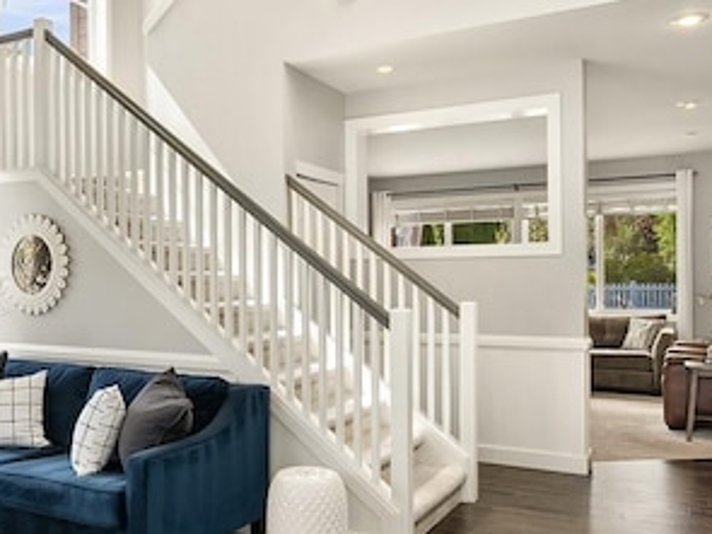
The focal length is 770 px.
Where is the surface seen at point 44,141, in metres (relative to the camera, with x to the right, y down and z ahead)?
(-1.90, -0.77, 4.51)

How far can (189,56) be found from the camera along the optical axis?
5923 mm

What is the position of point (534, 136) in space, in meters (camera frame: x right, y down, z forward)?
(1.88, -1.40, 8.86)

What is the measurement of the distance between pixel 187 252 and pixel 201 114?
213cm

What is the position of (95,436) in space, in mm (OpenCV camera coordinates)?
(-1154, 747, 3251)

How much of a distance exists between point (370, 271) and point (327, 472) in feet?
6.75

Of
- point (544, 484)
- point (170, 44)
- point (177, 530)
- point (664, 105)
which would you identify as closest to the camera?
point (177, 530)

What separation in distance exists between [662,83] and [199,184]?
13.4 ft

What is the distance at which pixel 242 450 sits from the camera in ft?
11.5

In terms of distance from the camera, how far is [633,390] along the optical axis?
9.07 metres

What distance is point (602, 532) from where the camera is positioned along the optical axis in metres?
4.13

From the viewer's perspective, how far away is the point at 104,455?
10.7 ft

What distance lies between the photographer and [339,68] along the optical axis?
224 inches

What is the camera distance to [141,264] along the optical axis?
13.4 feet

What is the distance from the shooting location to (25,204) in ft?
14.9

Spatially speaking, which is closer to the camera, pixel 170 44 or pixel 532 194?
pixel 170 44

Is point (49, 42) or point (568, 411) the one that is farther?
point (568, 411)

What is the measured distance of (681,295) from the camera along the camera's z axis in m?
9.78

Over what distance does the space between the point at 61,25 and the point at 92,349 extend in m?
3.58

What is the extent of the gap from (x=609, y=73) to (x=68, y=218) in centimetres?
412

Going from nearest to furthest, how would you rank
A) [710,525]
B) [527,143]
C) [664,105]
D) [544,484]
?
1. [710,525]
2. [544,484]
3. [664,105]
4. [527,143]

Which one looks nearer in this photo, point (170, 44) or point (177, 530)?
point (177, 530)

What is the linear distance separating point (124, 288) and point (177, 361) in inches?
20.9
